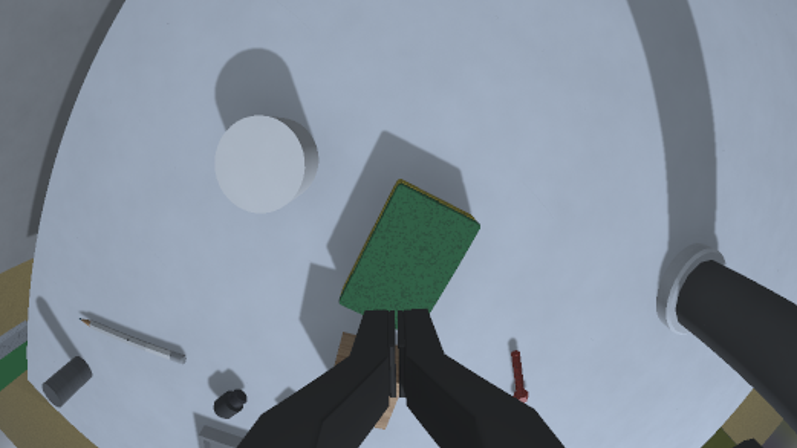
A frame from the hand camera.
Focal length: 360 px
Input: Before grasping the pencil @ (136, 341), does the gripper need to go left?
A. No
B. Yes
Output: B.
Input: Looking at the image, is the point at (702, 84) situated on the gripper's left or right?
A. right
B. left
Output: A.
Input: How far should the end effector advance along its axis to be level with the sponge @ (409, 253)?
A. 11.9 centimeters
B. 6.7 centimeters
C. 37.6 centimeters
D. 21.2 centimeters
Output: A.
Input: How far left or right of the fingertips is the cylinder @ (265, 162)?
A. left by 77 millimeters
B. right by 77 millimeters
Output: A.
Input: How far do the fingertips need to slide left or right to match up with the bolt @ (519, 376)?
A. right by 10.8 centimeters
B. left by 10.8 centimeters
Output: A.
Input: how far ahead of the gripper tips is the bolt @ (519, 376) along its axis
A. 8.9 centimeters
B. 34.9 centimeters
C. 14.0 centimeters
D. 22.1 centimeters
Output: C.
